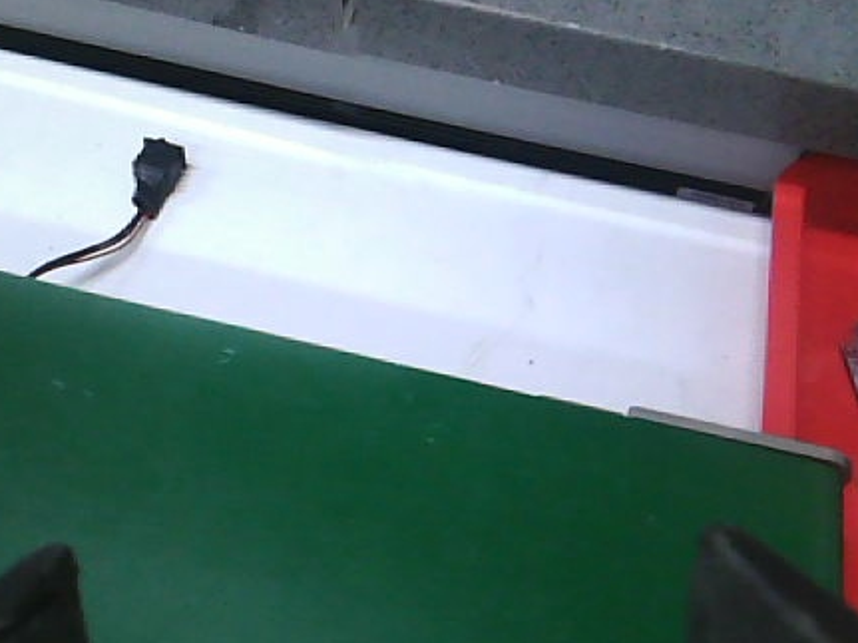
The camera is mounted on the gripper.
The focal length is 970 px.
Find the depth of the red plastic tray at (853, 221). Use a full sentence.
The estimated depth of the red plastic tray at (853, 221) from the camera is 18.3 in.

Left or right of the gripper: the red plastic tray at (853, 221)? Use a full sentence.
To grasp the red plastic tray at (853, 221), the jaws have to slide right.

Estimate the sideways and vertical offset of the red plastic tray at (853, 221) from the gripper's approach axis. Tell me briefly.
Move the gripper 8.8 in right and 1.5 in down.

